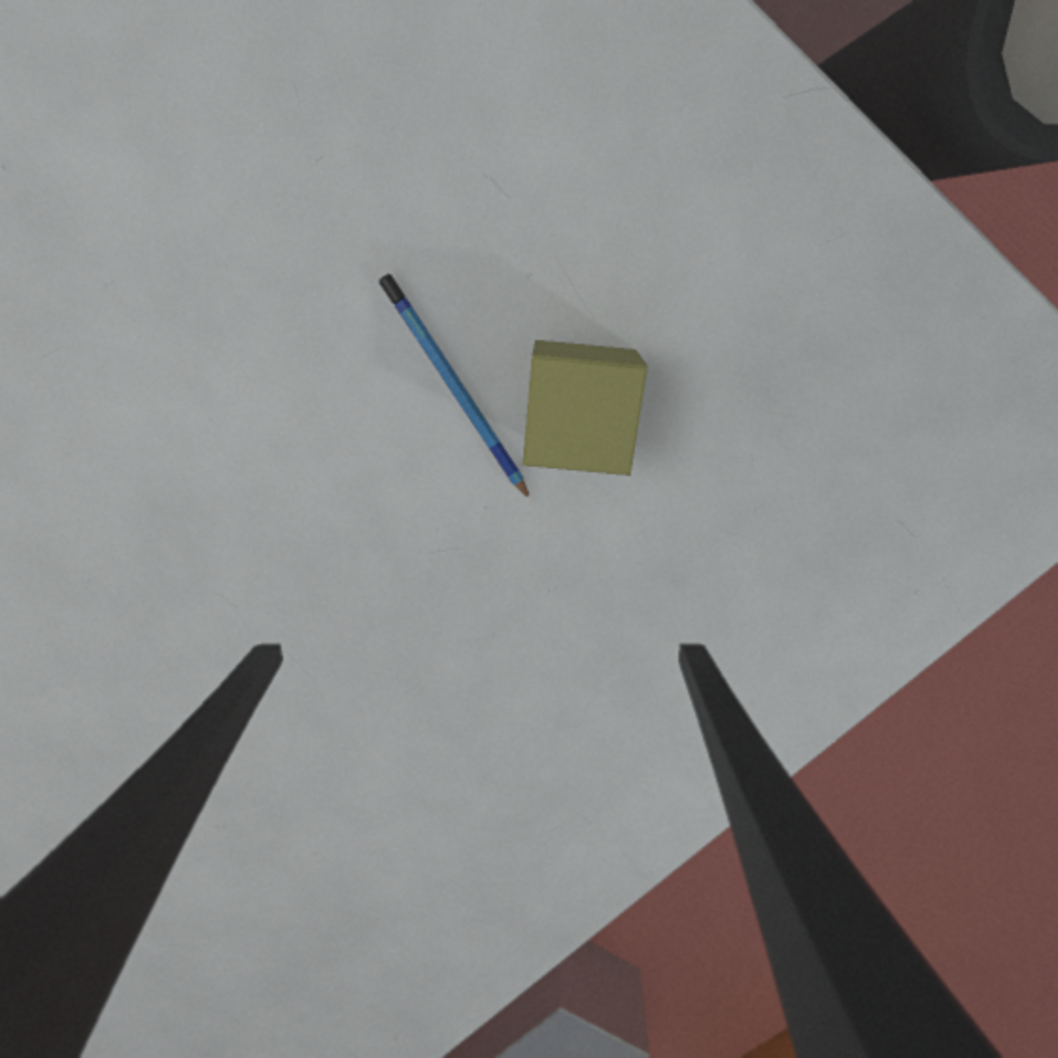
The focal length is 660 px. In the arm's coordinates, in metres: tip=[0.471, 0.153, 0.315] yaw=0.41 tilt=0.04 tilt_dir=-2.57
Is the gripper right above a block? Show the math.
Block: pixel (582, 407)
Spot straight below the gripper: (530, 388)
Gap right in the picture ≈ 0.025 m
Gap up in the picture ≈ 0.002 m
Picture right, in the arm's axes = (cos(yaw), sin(yaw)) = (cos(0.41), sin(0.41)) = (0.917, 0.399)
Picture up, in the arm's axes = (-sin(yaw), cos(yaw)) = (-0.399, 0.917)
Move = gap right · picture right + gap up · picture up = 0.025 · (0.917, 0.399) + 0.002 · (-0.399, 0.917) = (0.022, 0.012) m
New position = tip + move = (0.471, 0.153) + (0.022, 0.012) = (0.493, 0.165) m
Distance to move = √(0.022² + 0.012²) = 0.025 m
Lined up (within 0.02 m)? 0.025 ≥ 0.02, so no
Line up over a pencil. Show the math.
Pencil: pixel (452, 380)
Spot straight below the gripper: (530, 388)
Gap right in the picture ≈ -0.039 m
Gap up in the picture ≈ 0.006 m
Picture right, in the arm's axes = (cos(yaw), sin(yaw)) = (cos(0.41), sin(0.41)) = (0.917, 0.399)
Picture up, in the arm's axes = (-sin(yaw), cos(yaw)) = (-0.399, 0.917)
Move = gap right · picture right + gap up · picture up = -0.039 · (0.917, 0.399) + 0.006 · (-0.399, 0.917) = (-0.038, -0.010) m
New position = tip + move = (0.471, 0.153) + (-0.038, -0.010) = (0.433, 0.143) m
Distance to move = √((-0.038)² + (-0.010)²) = 0.039 m
Already lined up (within 0.02 m)? 0.039 ≥ 0.02, so no
